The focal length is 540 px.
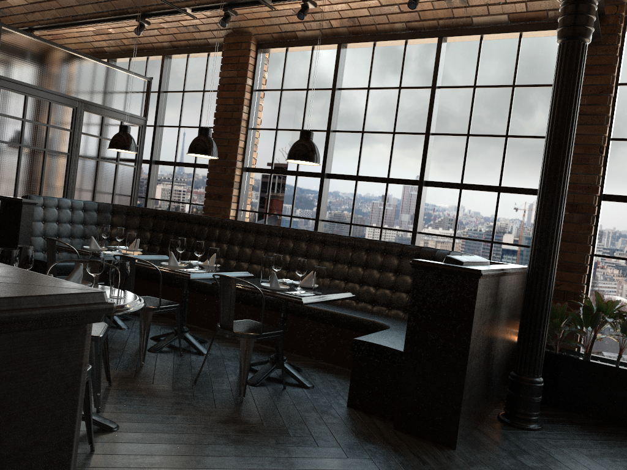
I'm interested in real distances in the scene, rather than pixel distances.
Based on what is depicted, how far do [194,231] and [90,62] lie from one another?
2.64 meters

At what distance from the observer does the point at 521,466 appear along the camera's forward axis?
131 inches

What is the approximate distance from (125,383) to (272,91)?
170 inches

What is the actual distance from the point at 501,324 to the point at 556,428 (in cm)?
87

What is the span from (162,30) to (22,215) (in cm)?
324

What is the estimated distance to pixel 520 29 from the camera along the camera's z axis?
5.36 metres

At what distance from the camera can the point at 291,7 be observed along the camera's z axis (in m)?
6.15

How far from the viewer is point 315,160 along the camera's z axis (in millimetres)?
4346

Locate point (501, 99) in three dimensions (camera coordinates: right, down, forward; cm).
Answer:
(190, -138, 551)

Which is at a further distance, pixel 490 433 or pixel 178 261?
pixel 178 261

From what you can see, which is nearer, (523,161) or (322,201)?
(523,161)

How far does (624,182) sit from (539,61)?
1.43 metres

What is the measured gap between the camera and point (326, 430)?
137 inches

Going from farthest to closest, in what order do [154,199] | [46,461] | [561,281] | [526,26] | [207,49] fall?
[154,199] > [207,49] > [526,26] > [561,281] > [46,461]

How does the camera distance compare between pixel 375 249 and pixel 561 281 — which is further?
pixel 375 249

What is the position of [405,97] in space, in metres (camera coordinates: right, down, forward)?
(1.02, -1.53, 6.04)

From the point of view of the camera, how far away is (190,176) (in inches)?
301

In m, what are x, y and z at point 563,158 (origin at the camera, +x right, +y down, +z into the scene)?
(1.83, -0.56, 3.98)

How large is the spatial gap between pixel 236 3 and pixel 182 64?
2.39 meters

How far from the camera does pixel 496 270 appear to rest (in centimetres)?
376

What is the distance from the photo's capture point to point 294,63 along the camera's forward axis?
6818 millimetres

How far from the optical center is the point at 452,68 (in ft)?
19.0

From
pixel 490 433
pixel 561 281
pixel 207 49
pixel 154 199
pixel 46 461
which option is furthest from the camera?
pixel 154 199
